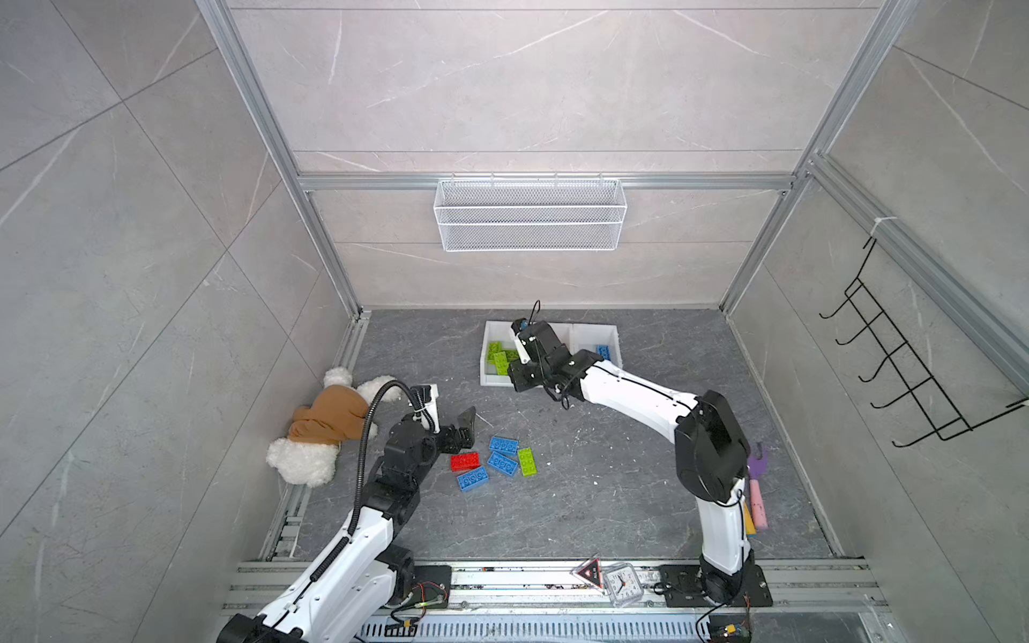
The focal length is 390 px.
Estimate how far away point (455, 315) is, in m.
1.218
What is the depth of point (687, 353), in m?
1.125
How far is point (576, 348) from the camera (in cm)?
103.5
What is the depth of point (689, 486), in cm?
55.0
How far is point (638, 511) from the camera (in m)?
0.848
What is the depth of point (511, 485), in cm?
88.1
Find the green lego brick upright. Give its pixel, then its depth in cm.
(528, 463), 90.4 cm
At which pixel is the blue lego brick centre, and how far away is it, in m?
(499, 462), 0.892 m
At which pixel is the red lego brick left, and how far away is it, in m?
(459, 462), 0.893 m
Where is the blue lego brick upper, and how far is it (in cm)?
(510, 447), 91.8 cm
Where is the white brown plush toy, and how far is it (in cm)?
(332, 421), 88.7 cm
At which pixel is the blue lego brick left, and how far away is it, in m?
(467, 481), 0.872 m
